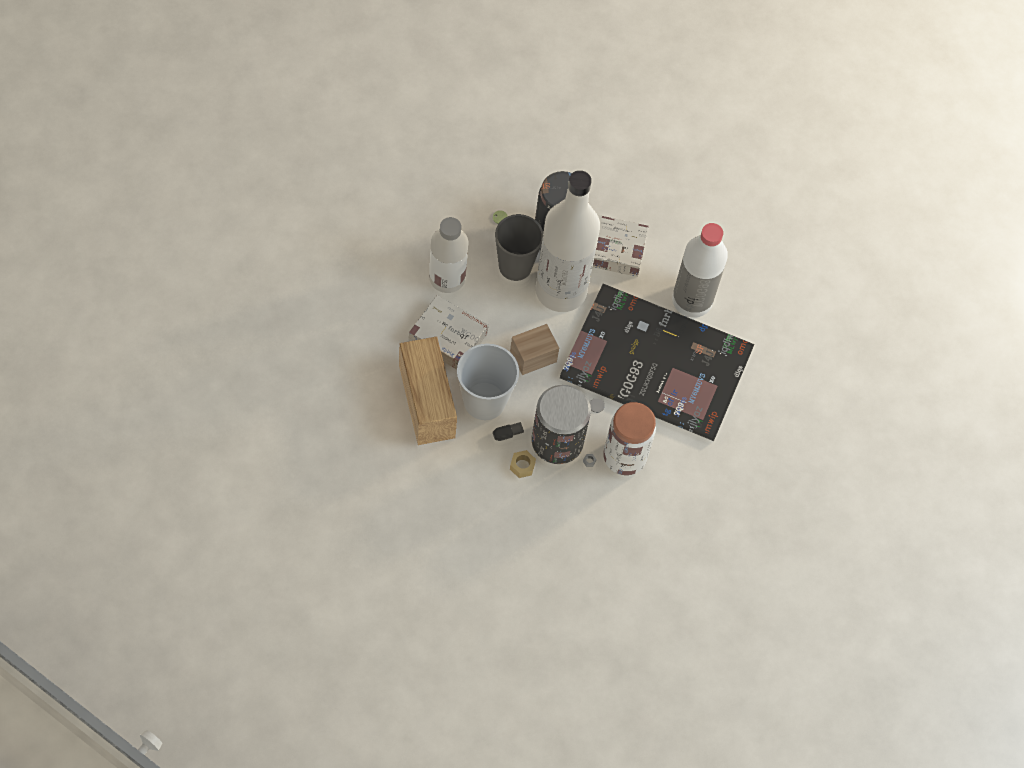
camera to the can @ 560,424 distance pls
8.8 ft.
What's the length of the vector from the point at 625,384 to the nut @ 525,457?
0.6 ft.
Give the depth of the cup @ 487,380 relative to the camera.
9.2 ft.
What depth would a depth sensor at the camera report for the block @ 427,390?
9.0 ft.
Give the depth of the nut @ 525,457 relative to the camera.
9.1 ft.
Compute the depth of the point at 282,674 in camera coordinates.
8.6 ft.
